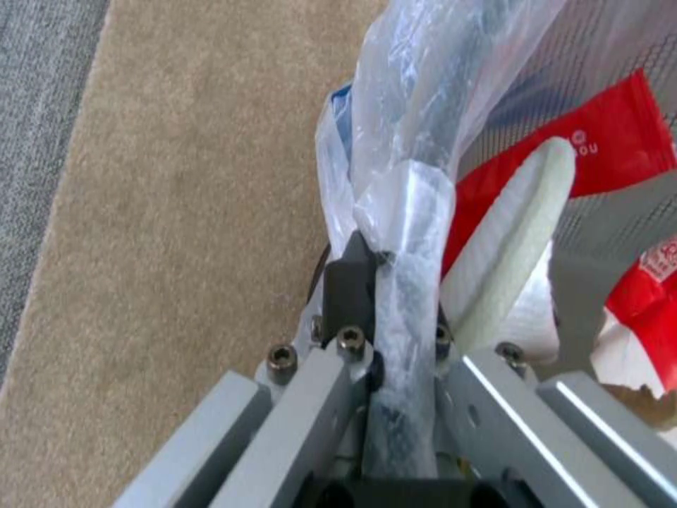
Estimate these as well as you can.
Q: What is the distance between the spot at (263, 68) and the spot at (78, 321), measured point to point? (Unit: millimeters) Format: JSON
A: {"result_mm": 320}
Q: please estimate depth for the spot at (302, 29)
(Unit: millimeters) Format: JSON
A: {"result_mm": 483}
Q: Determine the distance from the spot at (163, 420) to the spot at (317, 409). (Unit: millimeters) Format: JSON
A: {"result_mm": 355}
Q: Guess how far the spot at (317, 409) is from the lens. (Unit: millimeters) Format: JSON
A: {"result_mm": 78}
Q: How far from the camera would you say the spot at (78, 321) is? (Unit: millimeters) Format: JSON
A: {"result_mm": 371}
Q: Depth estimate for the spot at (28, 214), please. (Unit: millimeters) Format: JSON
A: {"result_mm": 385}
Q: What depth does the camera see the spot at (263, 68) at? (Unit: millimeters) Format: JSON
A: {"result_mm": 466}
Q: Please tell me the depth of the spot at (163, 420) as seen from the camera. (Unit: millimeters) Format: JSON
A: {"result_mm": 364}
